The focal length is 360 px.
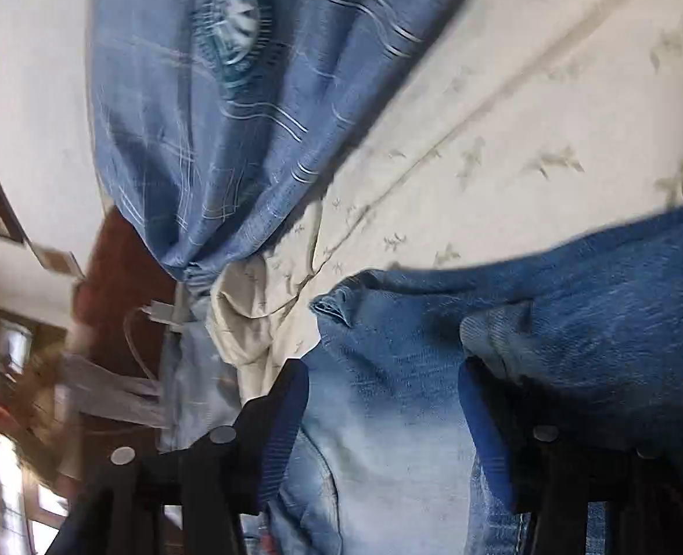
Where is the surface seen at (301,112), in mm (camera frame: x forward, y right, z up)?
(318, -42, 159)

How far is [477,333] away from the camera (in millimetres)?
112

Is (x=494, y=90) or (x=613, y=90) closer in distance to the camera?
(x=613, y=90)

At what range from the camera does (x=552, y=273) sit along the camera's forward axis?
0.302 ft

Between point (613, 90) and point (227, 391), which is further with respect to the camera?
point (227, 391)

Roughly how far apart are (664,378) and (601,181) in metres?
0.065

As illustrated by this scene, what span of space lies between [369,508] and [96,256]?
111.1 centimetres

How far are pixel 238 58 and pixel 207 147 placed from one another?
0.147 meters

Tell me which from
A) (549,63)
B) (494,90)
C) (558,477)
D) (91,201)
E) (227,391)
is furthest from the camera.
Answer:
(91,201)

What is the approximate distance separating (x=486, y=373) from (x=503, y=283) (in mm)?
31

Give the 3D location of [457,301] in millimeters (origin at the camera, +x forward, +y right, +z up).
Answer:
(125, 42, -9)

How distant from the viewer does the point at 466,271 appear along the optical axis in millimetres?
127

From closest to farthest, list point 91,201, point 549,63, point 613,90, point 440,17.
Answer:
point 613,90 < point 549,63 < point 440,17 < point 91,201

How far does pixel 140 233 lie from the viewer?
0.595m

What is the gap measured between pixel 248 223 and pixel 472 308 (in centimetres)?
38.3

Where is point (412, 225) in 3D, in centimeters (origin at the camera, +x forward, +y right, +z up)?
(20.1, 4.0, 3.0)

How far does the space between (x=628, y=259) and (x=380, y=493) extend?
141 mm

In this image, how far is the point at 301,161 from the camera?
13.30 inches

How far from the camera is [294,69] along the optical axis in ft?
0.936

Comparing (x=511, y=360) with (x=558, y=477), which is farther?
(x=511, y=360)

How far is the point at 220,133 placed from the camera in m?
0.349

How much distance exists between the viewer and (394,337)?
0.155 metres

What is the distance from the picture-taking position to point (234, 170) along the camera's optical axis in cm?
39.1
